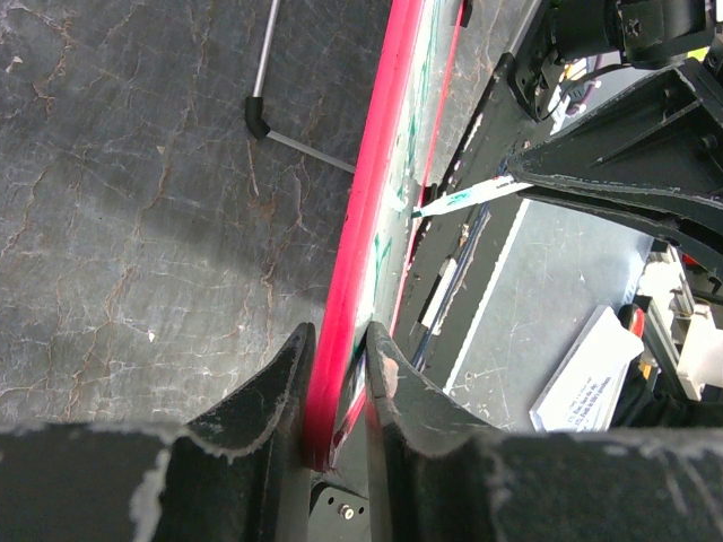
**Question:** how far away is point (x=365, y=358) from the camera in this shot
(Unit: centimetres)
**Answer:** Its depth is about 12.6 cm.

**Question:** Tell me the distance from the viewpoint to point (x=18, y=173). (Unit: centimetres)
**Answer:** Looks like 22.5 cm.

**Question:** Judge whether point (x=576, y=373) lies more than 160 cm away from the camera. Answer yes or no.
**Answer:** No.

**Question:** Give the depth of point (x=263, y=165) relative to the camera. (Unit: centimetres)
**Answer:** About 31.5 cm from the camera.

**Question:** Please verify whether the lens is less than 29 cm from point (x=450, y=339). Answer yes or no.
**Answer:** No.

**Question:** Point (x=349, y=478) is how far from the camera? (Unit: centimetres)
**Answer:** I'd say 40.0 cm.

